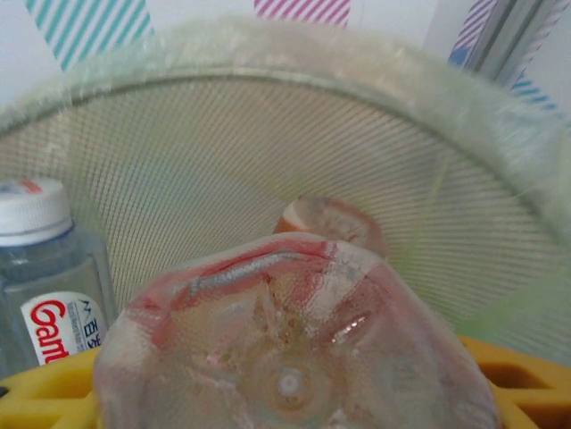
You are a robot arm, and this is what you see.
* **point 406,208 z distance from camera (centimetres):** 17.7
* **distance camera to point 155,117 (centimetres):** 17.3
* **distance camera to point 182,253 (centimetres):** 24.2
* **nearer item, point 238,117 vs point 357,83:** point 357,83
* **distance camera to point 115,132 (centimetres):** 16.9
